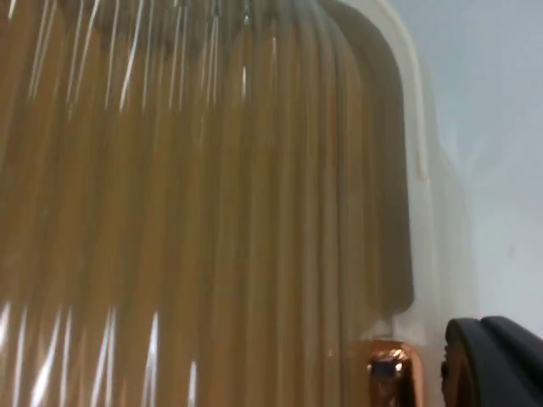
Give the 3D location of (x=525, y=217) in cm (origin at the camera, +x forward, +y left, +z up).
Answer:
(26.6, -12.7, -0.2)

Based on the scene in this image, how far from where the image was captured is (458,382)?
11.1 cm

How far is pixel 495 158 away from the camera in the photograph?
0.930 feet

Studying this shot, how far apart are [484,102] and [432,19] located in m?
0.071

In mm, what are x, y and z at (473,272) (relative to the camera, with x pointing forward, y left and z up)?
(270, -102, -31)

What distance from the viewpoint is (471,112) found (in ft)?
0.978

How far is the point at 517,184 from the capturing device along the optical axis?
0.273 meters

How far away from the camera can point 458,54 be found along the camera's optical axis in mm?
312

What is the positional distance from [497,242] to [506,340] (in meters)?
0.181

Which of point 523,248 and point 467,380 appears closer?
point 467,380

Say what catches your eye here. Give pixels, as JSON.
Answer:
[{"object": "ribbed lid", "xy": [211, 212]}]

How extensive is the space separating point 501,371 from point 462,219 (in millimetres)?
196

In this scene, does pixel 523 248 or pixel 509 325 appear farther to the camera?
pixel 523 248

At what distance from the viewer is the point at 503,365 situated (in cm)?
9.4

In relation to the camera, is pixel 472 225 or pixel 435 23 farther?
pixel 435 23

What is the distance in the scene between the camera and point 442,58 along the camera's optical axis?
12.52 inches

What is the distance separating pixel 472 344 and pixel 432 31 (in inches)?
10.64

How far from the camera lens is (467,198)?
0.285 m
